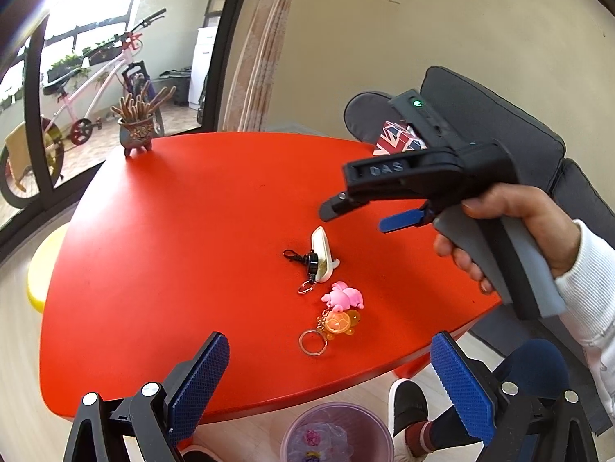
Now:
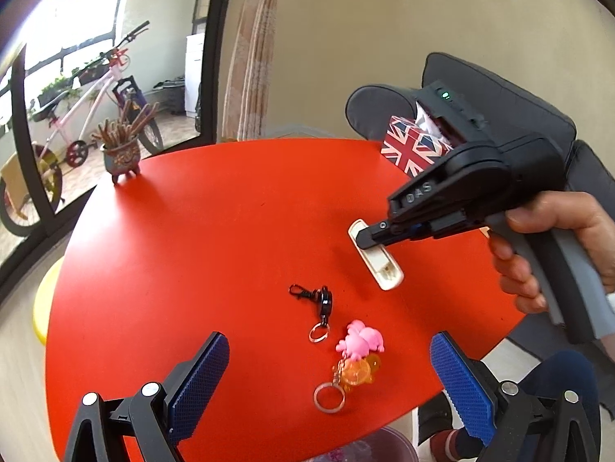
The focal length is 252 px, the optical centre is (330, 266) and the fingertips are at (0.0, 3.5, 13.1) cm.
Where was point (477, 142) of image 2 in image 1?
[437, 148]
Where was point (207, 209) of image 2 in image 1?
[213, 185]
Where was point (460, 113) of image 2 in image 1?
[427, 120]
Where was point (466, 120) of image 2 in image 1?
[431, 126]
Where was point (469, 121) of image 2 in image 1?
[433, 127]
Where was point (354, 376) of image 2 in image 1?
[336, 325]
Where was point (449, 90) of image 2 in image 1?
[422, 99]
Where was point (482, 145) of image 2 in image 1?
[442, 151]
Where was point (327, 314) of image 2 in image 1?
[314, 273]
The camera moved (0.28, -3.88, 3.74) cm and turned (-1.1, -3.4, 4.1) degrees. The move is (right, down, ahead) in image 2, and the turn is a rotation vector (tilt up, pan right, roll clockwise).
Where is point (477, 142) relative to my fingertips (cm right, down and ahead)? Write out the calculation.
In image 1: (437, 148)
Lens distortion: too large to triangulate
Depth: about 11.3 cm
Right of the camera: about 8.4 cm
Down from the camera: about -7.1 cm
From the fingertips = (right, down, depth) - fingertips = (8.4, -7.1, 11.3) - (0.0, 3.5, 13.1) = (8.4, -10.6, -1.8) cm
Would closing now pinch that exact spot? no
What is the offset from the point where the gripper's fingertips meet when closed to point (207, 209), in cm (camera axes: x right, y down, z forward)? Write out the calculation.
In image 1: (213, 185)
Lens distortion: too large to triangulate
Depth: about 29.9 cm
Right of the camera: about -16.1 cm
Down from the camera: about -7.6 cm
From the fingertips = (right, down, depth) - fingertips = (-16.1, -7.6, 29.9) - (0.0, 3.5, 13.1) = (-16.1, -11.1, 16.8) cm
Would closing now pinch that exact spot? no
